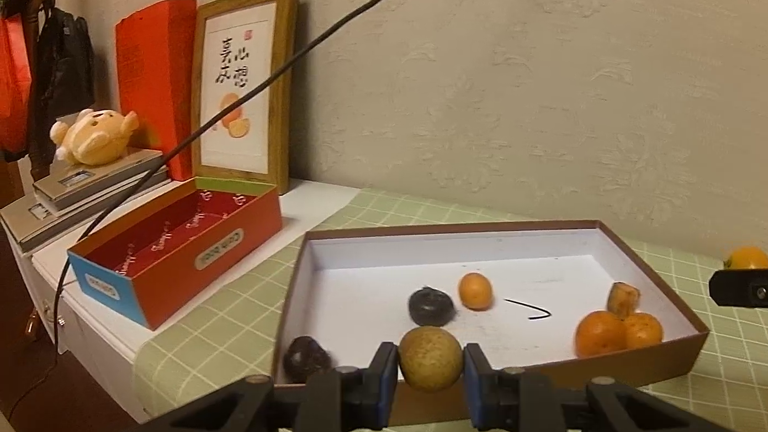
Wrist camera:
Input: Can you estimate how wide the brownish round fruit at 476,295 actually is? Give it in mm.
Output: Probably around 31 mm.
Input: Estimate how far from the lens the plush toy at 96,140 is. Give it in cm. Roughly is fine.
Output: It's roughly 57 cm from the lens.
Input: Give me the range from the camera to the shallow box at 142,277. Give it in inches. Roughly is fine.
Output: Approximately 12 in.
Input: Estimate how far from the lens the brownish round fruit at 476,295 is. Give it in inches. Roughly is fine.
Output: About 14 in.
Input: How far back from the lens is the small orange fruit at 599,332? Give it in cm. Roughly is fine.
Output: 29 cm or so.
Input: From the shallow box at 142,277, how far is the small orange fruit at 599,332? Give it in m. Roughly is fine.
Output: roughly 0.39 m
